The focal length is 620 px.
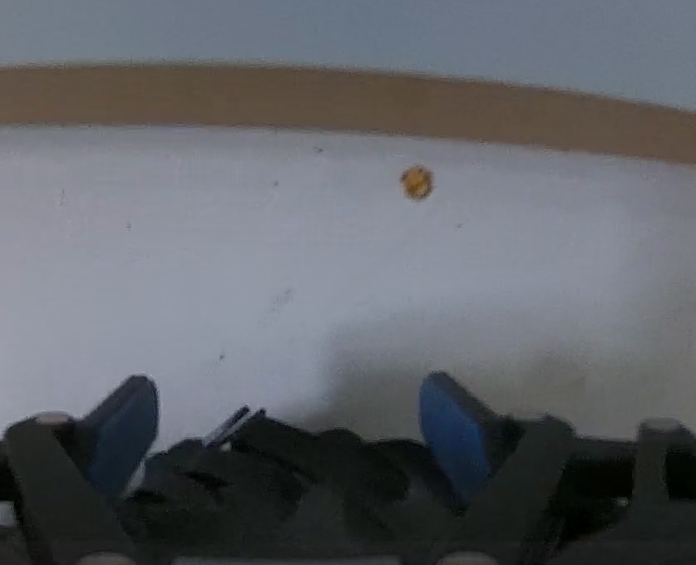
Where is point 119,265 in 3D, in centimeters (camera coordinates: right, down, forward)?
(-9.1, -0.6, 23.4)

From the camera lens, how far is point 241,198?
0.802 ft

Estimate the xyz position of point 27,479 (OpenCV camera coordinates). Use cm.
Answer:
(-4.1, 2.7, 7.1)

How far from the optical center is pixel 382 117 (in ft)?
0.766

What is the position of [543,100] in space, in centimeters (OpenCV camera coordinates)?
(7.2, -6.4, 20.9)

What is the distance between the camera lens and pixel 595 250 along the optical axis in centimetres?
26.9

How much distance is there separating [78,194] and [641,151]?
0.254m

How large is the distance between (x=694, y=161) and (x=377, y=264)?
17.9cm

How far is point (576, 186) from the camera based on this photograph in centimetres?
27.0

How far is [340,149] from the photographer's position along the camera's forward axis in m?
0.253

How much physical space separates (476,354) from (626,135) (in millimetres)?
115

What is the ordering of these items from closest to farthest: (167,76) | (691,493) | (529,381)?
(691,493) → (167,76) → (529,381)

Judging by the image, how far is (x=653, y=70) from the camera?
0.159m

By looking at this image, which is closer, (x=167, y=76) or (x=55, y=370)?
(x=167, y=76)

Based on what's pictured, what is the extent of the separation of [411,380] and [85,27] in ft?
0.581

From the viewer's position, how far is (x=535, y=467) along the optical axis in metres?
0.082

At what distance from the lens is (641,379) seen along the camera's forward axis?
0.872ft

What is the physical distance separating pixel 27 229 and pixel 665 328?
0.958 ft

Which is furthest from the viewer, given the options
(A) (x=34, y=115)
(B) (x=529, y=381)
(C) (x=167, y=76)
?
(B) (x=529, y=381)

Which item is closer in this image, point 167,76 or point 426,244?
point 167,76

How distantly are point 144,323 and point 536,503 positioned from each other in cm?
19.2

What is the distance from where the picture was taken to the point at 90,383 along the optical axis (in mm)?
226

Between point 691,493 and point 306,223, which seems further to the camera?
point 306,223
